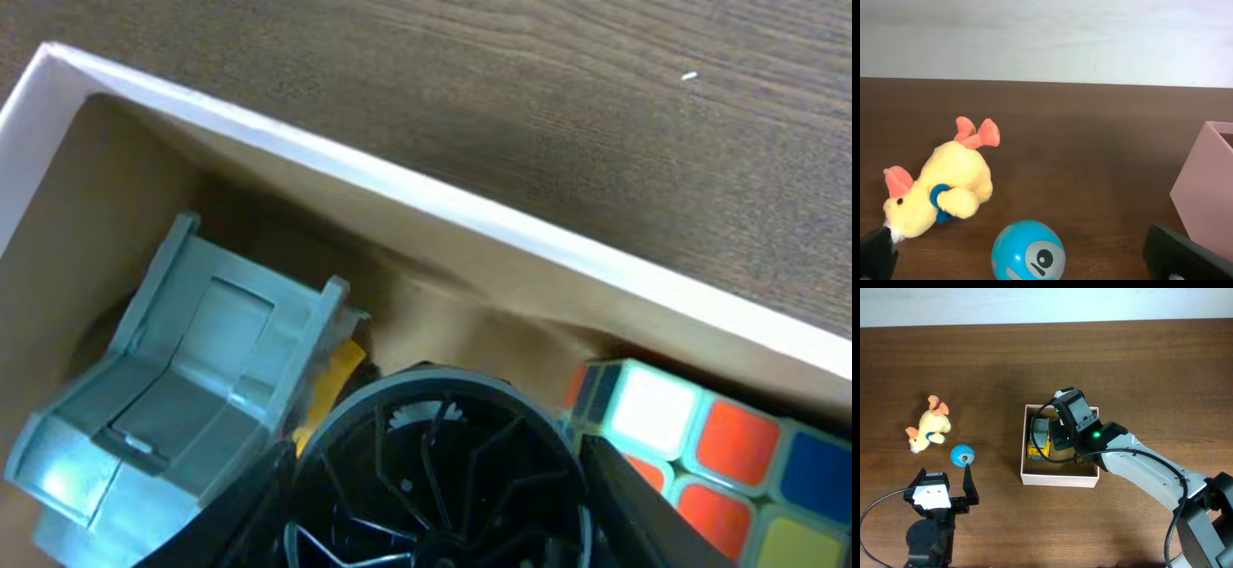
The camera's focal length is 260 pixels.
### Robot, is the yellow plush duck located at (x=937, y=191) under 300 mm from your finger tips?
yes

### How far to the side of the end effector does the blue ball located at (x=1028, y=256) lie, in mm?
right 5 mm

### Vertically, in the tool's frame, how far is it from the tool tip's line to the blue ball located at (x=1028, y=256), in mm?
down 80 mm

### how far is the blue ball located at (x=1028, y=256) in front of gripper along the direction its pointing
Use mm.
63 mm

